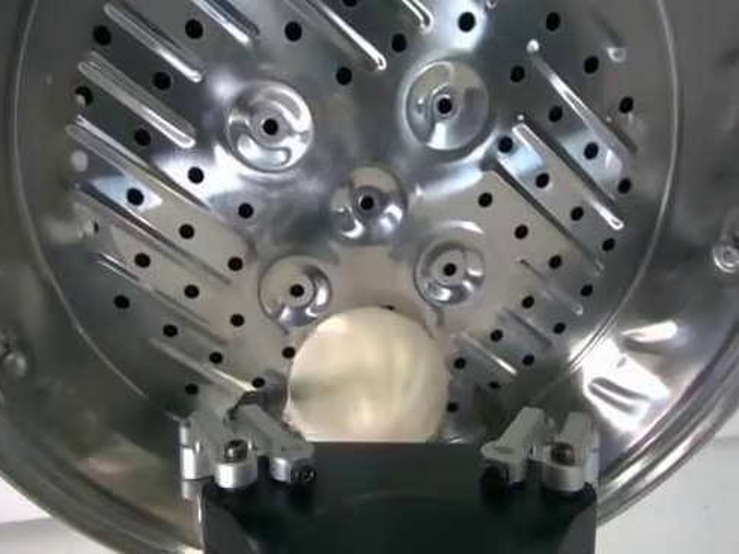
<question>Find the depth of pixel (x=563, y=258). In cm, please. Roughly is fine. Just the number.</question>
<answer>23</answer>
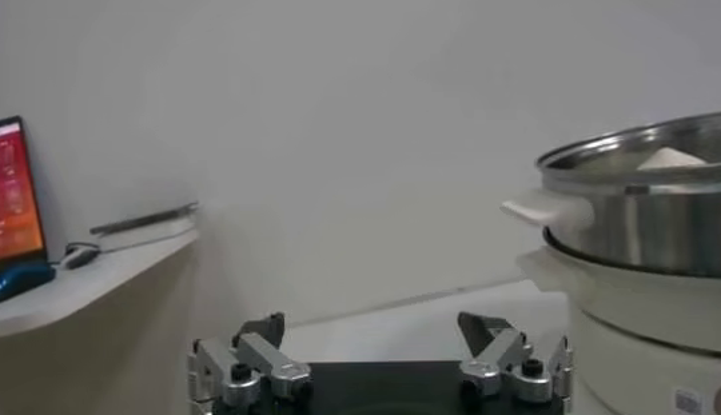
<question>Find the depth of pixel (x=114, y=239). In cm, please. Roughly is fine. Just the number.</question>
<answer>67</answer>
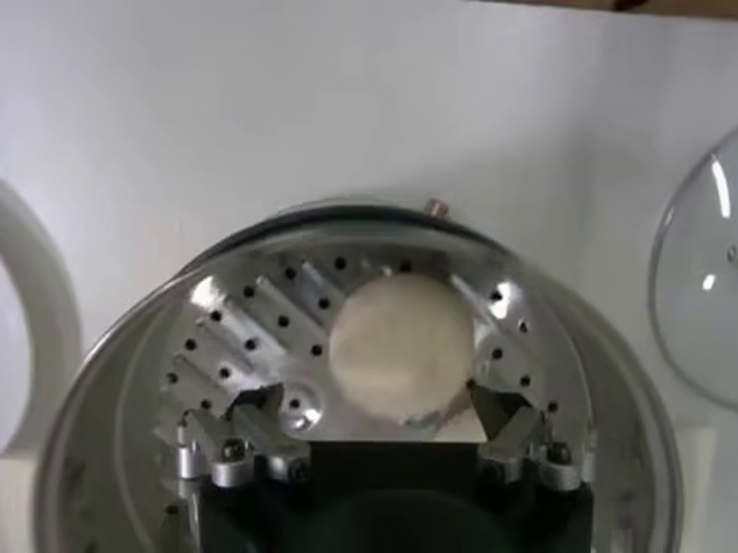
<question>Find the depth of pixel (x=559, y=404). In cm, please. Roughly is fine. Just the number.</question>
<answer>29</answer>
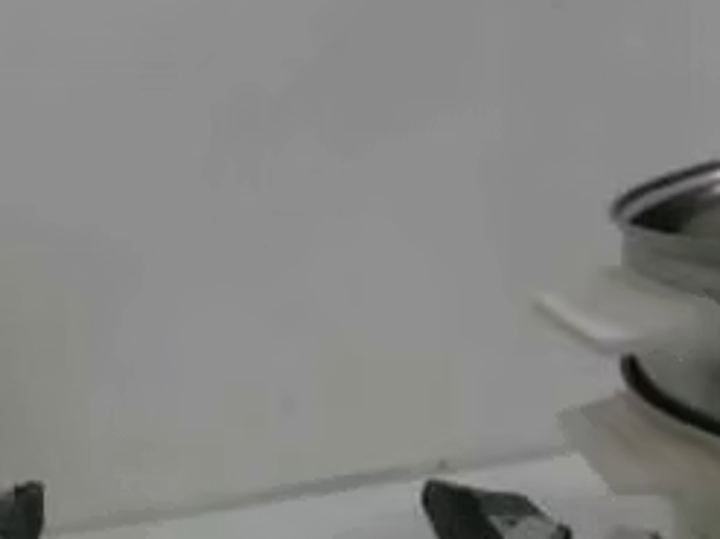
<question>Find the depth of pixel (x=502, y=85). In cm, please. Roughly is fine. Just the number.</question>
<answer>71</answer>
